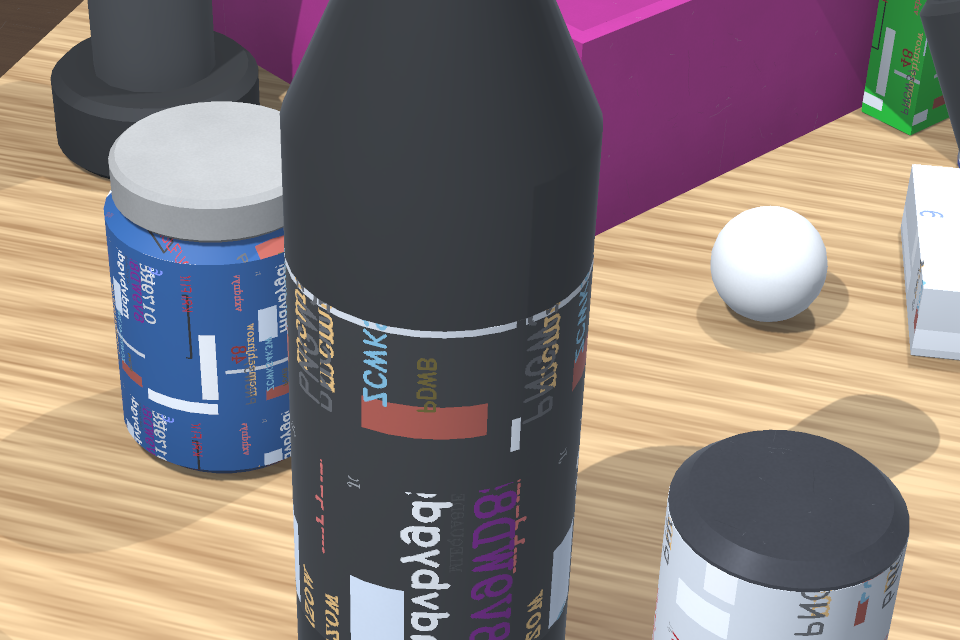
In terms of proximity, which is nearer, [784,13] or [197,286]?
[197,286]

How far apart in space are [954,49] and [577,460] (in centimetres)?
14.8

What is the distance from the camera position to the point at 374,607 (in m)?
0.490

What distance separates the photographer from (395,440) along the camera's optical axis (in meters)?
0.456

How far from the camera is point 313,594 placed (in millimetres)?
505

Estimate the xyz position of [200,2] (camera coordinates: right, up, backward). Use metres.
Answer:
(-0.112, 0.127, -0.763)

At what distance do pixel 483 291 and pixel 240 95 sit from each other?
369mm

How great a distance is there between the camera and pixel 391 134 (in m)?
0.415

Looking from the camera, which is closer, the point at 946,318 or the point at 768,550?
the point at 768,550

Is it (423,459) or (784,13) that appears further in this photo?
(784,13)

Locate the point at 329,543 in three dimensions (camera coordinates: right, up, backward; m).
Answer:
(-0.039, -0.057, -0.488)

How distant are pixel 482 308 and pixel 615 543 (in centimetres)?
19.0

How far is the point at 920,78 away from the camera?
0.815 m

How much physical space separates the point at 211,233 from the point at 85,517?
0.106m

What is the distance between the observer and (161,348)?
1.956 ft

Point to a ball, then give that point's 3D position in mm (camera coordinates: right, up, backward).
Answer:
[769, 263], at (104, 20, -682)

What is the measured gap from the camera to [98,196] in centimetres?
77.0

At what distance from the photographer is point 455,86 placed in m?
0.412
